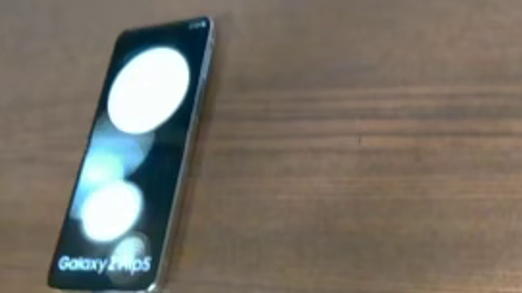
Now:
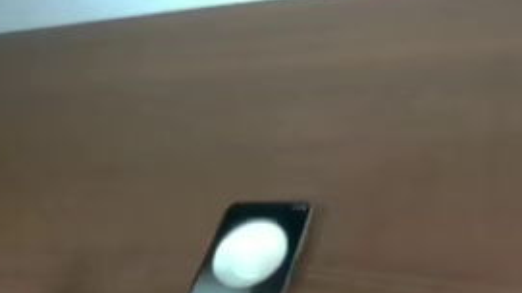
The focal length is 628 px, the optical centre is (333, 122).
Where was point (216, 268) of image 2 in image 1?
[113, 114]
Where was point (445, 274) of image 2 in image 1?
[376, 79]
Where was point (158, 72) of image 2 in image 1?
out of view
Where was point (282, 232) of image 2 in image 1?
[182, 58]
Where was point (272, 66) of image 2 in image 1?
out of view
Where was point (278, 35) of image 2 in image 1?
out of view
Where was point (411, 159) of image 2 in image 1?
out of view
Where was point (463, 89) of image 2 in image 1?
out of view
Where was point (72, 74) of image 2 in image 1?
out of view
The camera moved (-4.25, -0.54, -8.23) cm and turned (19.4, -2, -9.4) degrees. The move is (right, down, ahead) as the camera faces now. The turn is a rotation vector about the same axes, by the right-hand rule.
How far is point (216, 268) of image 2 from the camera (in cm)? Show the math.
Same point in image 1: (113, 114)
Lens distortion: small
Without the rotation = (113, 114) rotated by (-19.4, 2, 9.4) degrees = (115, 295)
Parallax in x = 115 - 216 = -101 px
Pixels from centre = 115 - 333 = -218 px
Depth = (focal length * move right - pixels from centre * move ahead) / parallax = (628 * (-4.25) - (-218) * (-8.23)) / (-101) = (-2669 - 1794.14) / (-101) = -4463.14 / (-101) = 44.2 cm
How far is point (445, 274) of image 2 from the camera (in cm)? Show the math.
Same point in image 1: (376, 79)
Lens distortion: small
Without the rotation = (376, 79) rotated by (-19.4, 2, 9.4) degrees = (389, 305)
Parallax in x = 389 - 445 = -56 px
Pixels from centre = 389 - 333 = 56 px
Depth = (focal length * move right - pixels from centre * move ahead) / parallax = (628 * (-4.25) - 56 * (-8.23)) / (-56) = (-2669 - (-460.88)) / (-56) = -2208.12 / (-56) = 39.4 cm
